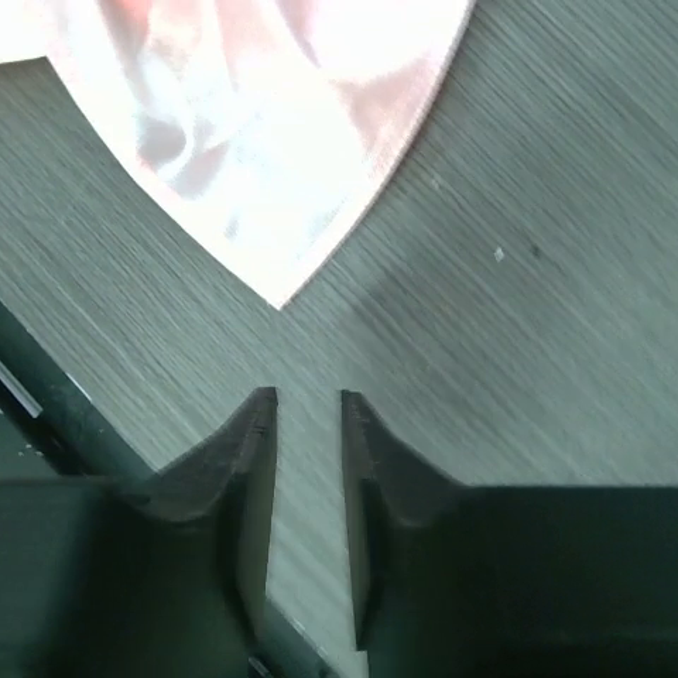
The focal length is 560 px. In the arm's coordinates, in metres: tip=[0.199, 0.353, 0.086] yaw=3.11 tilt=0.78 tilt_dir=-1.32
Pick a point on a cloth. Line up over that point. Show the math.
Cloth: pixel (264, 119)
Spot straight below the gripper: (360, 362)
Error right in the picture ≈ -0.037 m
Error up in the picture ≈ 0.092 m
Picture right, in the arm's axes = (cos(yaw), sin(yaw)) = (cos(3.11), sin(3.11)) = (-1.000, 0.032)
Picture up, in the arm's axes = (-sin(yaw), cos(yaw)) = (-0.032, -1.000)
Move = error right × picture right + error up × picture up = -0.037 × (-1.000, 0.032) + 0.092 × (-0.032, -1.000) = (0.034, -0.093) m
Goal = tip + move = (0.199, 0.353) + (0.034, -0.093) = (0.233, 0.260) m
Distance to move = √(0.034² + (-0.093)²) = 0.099 m
Lined up to begin with (within 0.02 m)? 0.099 ≥ 0.02, so no
